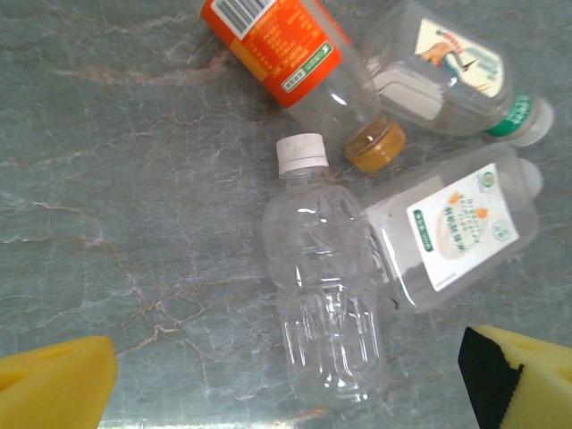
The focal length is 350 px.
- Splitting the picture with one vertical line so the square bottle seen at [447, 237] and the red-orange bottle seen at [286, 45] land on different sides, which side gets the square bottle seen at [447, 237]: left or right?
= right
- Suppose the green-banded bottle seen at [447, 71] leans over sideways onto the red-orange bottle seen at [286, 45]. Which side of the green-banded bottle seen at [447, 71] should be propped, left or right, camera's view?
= left
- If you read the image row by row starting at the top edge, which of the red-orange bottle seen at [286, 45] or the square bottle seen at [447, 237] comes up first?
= the red-orange bottle
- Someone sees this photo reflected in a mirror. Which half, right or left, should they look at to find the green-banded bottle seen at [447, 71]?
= left
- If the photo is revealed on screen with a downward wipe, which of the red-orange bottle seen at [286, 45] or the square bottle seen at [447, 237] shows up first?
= the red-orange bottle
